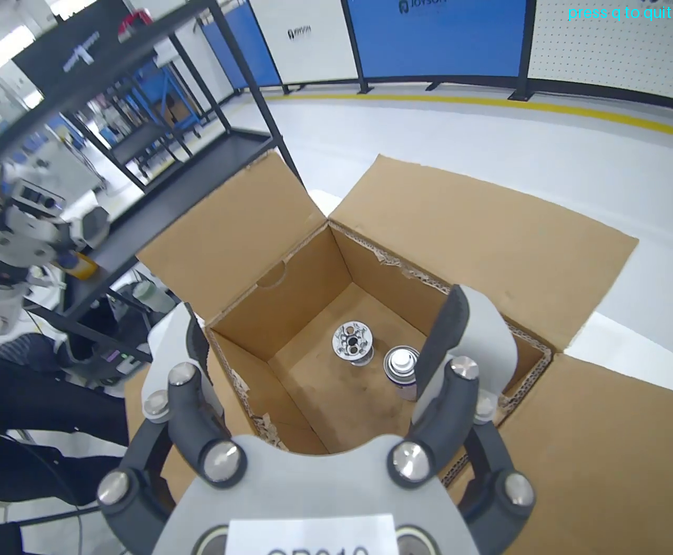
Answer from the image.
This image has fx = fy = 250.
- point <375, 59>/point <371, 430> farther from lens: point <375, 59>
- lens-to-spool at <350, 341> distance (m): 0.37
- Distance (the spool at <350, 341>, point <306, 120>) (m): 2.62
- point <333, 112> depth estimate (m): 2.35
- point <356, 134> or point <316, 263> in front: point <316, 263>
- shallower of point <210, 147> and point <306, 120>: point <210, 147>
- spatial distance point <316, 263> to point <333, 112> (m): 2.46
